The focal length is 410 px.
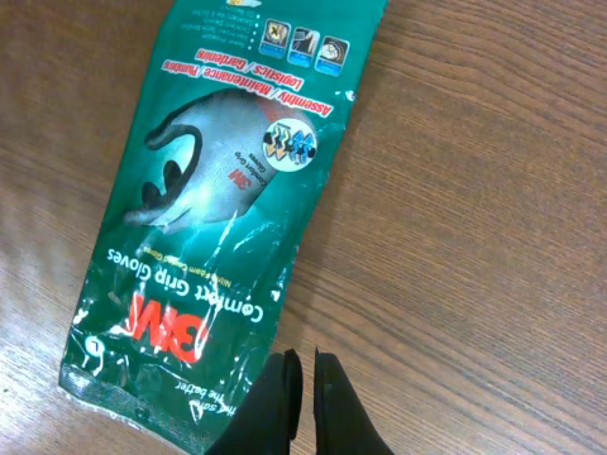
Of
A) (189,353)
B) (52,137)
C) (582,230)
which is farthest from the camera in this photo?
(52,137)

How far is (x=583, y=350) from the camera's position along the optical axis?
0.225m

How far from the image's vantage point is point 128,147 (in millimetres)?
268

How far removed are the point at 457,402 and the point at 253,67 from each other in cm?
22.8

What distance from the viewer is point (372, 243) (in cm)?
24.8

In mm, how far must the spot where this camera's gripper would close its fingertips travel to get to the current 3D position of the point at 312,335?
163

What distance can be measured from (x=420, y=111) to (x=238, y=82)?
10.9 centimetres

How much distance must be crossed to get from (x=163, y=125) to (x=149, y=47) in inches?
2.52

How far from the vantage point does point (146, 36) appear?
0.915 feet

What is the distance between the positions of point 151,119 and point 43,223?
0.117m

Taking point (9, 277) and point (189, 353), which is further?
point (9, 277)

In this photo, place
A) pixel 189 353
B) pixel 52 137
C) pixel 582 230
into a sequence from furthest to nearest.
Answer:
pixel 52 137, pixel 189 353, pixel 582 230

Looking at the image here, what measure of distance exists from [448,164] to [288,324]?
13.6cm

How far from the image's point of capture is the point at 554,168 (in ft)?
0.748

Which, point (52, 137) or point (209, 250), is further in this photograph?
point (52, 137)

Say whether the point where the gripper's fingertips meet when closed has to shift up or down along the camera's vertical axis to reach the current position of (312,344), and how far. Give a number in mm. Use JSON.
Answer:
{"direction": "down", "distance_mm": 38}

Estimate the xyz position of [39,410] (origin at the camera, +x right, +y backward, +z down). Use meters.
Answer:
(-0.193, -0.295, 0.134)

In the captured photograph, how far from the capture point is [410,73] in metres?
0.244

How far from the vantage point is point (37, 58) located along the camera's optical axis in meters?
0.296

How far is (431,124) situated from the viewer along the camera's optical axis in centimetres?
24.1

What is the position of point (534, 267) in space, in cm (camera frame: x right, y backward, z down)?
(12.9, -23.0, 2.2)

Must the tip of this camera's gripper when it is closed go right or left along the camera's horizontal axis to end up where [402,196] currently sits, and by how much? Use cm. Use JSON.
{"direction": "right", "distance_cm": 6.0}

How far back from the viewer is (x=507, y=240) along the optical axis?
0.233 m

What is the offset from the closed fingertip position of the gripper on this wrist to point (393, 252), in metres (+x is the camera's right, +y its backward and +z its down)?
(0.055, -0.150, -0.020)

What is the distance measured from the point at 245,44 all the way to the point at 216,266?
13.2cm

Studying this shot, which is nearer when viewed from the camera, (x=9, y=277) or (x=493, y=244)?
(x=493, y=244)

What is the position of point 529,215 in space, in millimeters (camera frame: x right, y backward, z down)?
(126, -231, -7)
